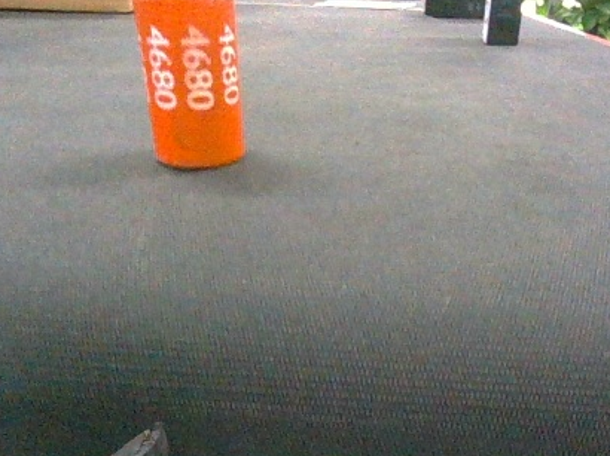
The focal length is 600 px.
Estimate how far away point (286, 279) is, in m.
0.21
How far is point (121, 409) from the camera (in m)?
0.19
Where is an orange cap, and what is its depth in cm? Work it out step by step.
Pixel: (188, 72)
Endpoints: (145, 77), (239, 69)
Apparent size = sqrt((239 - 145)**2 + (77 - 69)**2) = 94 px
Real size ~ 4.4 cm
Distance = focal length * real size / apparent size = 600 * 4.4 / 94 = 28.1 cm
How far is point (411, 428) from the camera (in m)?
0.19
